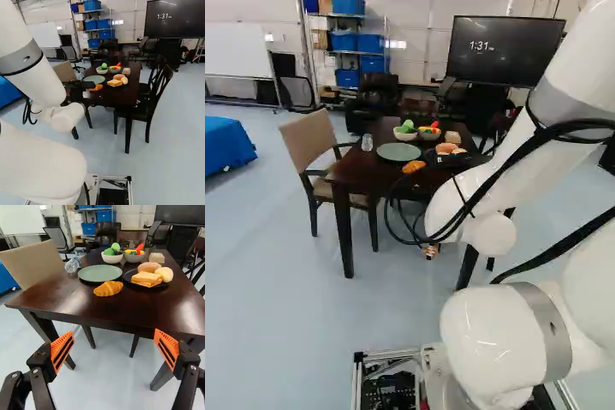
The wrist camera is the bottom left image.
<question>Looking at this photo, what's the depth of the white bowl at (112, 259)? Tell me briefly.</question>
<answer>Depth: 73.4 centimetres.</answer>
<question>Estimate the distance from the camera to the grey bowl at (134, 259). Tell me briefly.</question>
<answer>About 72.5 centimetres.</answer>
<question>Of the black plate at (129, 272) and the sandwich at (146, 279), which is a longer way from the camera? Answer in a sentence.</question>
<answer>The black plate is the more distant one.</answer>
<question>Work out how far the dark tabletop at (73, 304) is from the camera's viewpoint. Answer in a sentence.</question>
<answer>The depth is 40.9 centimetres.</answer>
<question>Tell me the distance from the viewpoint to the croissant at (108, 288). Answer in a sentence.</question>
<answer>It's 42.4 centimetres away.</answer>
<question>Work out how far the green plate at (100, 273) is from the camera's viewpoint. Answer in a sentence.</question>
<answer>I'd estimate 61.9 centimetres.</answer>
